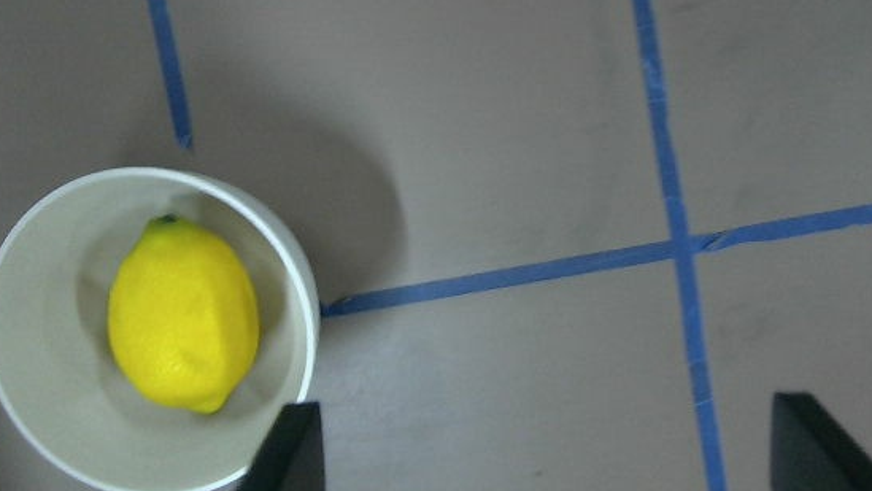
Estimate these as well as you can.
To be in line with the bowl at (42, 372), the fingertips should slide 222 mm left.
The forward distance from the fingertips along the approach axis to the bowl at (42, 372) is 178 mm.
